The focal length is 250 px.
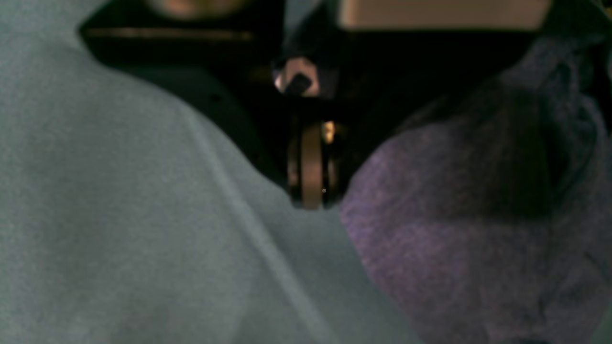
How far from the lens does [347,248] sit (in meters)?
0.127

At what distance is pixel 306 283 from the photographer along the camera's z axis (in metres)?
0.120

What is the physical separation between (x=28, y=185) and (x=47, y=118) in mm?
25

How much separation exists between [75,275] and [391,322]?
14.0 centimetres

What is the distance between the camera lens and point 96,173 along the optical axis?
0.098 m

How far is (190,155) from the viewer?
0.108 m

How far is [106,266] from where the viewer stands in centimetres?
9.7

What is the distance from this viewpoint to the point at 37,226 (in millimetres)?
91

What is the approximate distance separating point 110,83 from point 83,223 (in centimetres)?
5.4

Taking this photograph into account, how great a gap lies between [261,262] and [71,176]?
80 mm

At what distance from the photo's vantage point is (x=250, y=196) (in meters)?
0.114

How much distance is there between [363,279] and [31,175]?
0.144 metres

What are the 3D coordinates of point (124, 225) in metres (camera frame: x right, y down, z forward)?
(-0.070, 0.021, 0.099)

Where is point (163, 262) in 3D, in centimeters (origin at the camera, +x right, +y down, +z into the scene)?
(-5.7, 3.6, 10.3)

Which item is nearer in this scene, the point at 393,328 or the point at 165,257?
the point at 165,257

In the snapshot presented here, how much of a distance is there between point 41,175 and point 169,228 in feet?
0.156

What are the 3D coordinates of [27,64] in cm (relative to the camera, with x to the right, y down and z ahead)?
(-10.3, -4.0, 9.2)

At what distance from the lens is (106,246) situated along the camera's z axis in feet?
0.320

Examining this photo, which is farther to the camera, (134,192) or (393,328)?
(393,328)

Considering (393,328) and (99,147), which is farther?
(393,328)

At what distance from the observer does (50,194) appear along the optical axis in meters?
0.093
